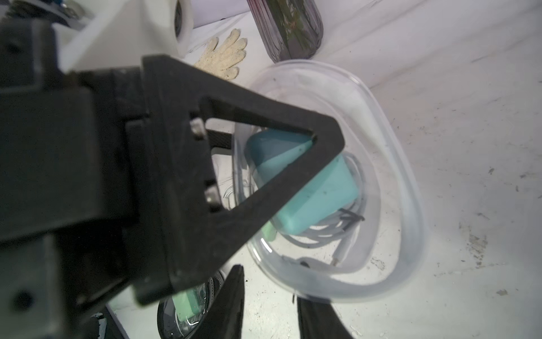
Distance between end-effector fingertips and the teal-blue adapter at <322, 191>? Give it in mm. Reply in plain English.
Around 47 mm, I'd say.
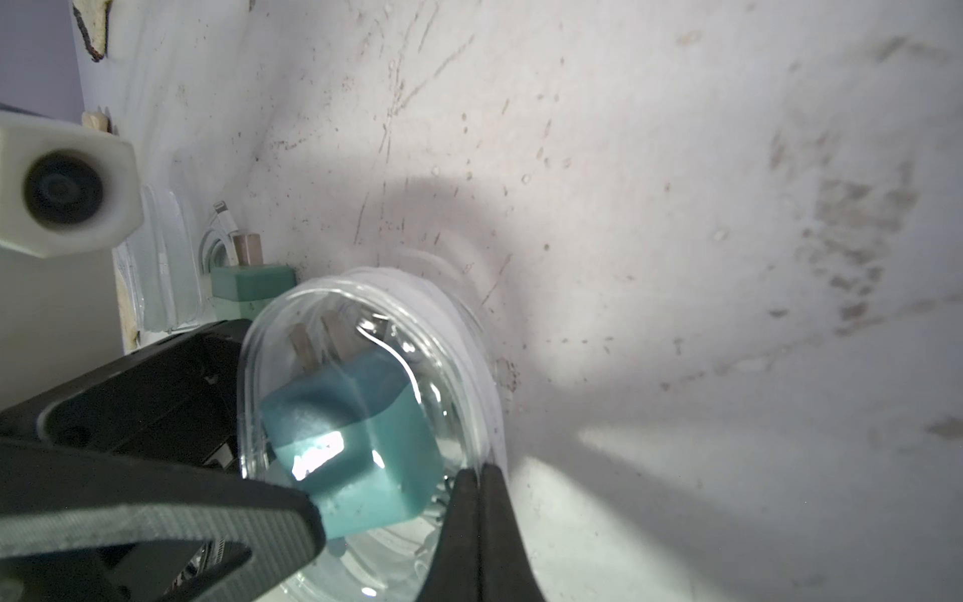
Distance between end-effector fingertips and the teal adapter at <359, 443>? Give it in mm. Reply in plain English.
Around 35 mm, I'd say.
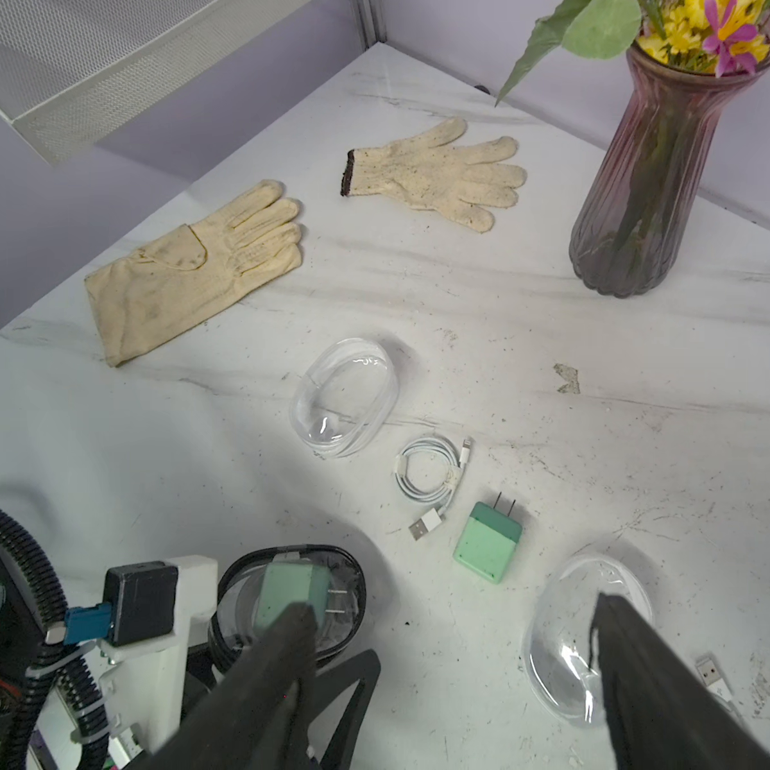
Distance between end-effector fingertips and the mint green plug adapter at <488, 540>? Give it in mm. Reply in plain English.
Around 248 mm, I'd say.
